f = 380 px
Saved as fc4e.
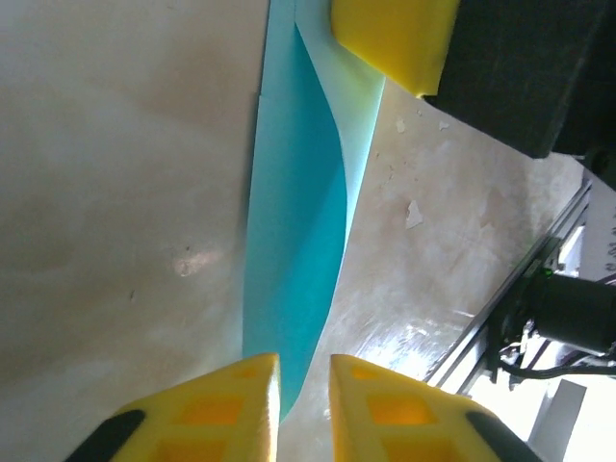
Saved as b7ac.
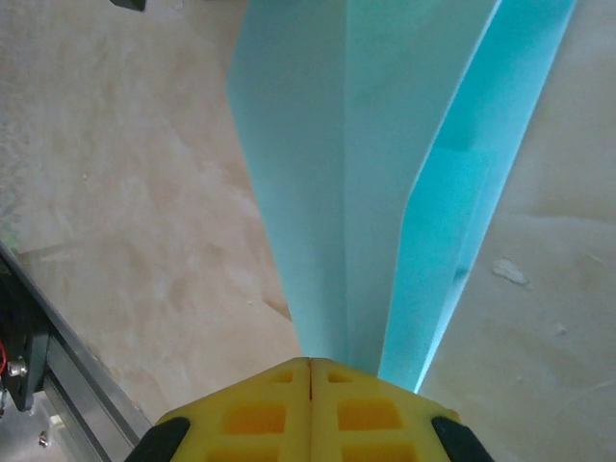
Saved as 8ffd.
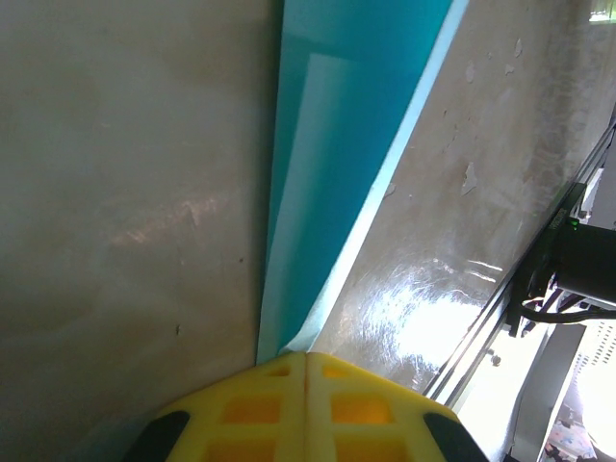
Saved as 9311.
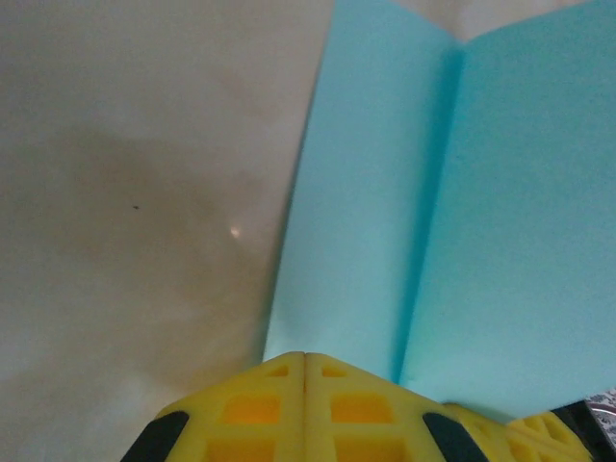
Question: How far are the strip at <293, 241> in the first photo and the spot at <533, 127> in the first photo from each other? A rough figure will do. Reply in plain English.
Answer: About 3 inches.

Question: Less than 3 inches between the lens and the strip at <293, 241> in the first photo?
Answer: Nope

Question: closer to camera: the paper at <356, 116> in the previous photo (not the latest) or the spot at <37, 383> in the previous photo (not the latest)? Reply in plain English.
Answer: Going with the spot at <37, 383> in the previous photo (not the latest).

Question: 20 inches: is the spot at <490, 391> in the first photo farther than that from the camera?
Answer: Nope

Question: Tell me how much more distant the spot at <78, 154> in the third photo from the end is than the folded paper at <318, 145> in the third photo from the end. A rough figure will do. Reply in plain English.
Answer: The spot at <78, 154> in the third photo from the end is farther by 4 inches.

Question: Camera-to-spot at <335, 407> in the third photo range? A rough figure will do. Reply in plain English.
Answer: I'd estimate 3 inches.

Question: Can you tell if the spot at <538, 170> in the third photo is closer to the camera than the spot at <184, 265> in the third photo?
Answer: Nope

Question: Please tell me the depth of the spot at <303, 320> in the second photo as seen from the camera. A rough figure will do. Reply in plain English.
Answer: Close to 5 inches.

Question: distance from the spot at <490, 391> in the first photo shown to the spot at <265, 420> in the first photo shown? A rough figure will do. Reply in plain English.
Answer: Somewhere around 13 inches.

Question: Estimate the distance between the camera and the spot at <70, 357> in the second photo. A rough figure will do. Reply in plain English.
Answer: The depth is 9 inches.

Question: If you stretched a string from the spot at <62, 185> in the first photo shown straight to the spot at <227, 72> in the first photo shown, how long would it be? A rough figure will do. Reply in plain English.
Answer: About 2 inches apart.

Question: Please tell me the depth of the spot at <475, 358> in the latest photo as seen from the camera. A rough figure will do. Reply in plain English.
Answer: Maybe 4 inches.

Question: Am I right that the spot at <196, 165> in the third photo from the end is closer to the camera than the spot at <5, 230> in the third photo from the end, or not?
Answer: Yep

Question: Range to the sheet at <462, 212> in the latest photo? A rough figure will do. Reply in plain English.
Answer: 4 inches or so.

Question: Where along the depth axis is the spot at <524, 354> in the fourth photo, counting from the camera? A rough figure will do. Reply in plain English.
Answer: Close to 4 inches.

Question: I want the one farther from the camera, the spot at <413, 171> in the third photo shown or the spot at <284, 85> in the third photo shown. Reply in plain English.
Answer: The spot at <413, 171> in the third photo shown is the farther one.

